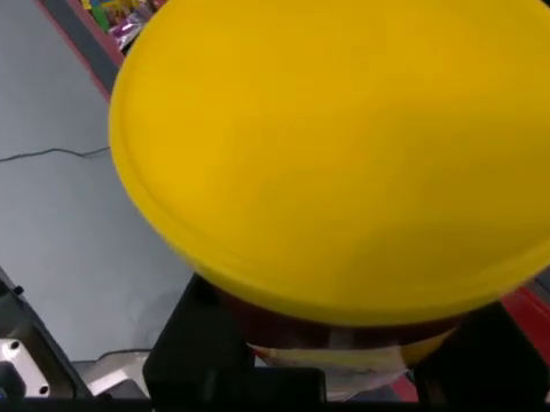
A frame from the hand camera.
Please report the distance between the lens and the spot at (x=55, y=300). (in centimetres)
122.0cm.
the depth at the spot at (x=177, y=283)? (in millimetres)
1194mm.
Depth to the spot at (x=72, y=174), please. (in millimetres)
1432mm.
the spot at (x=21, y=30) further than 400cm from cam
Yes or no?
No.
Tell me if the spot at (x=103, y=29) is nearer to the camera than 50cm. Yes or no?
No.
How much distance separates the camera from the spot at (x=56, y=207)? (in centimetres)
137.4cm.
